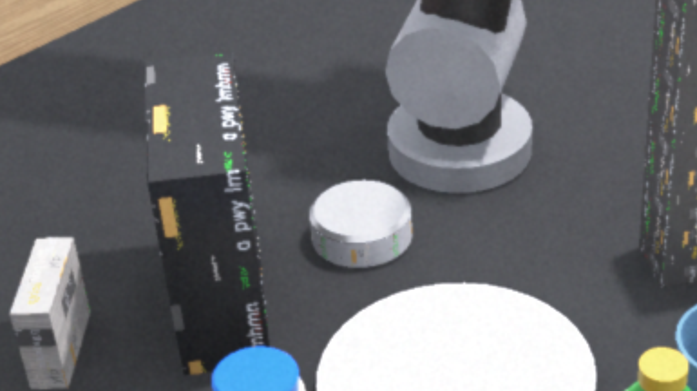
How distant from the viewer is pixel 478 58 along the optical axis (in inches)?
48.54

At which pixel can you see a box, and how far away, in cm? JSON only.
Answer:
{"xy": [51, 314], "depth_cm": 111.1}

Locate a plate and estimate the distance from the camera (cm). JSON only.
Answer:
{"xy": [457, 381], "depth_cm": 111.9}

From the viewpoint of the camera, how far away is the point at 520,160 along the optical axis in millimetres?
1320

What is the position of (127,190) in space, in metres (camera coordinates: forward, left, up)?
(1.352, 0.196, 0.004)

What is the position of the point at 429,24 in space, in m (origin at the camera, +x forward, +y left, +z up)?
(1.234, -0.068, 0.142)

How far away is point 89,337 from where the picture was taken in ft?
3.922

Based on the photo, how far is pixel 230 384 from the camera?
96.6 cm

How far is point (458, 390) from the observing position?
3.643ft

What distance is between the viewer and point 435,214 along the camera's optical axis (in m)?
1.294

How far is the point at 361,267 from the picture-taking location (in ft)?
4.050

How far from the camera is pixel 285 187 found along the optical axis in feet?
4.398

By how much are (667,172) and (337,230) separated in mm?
276
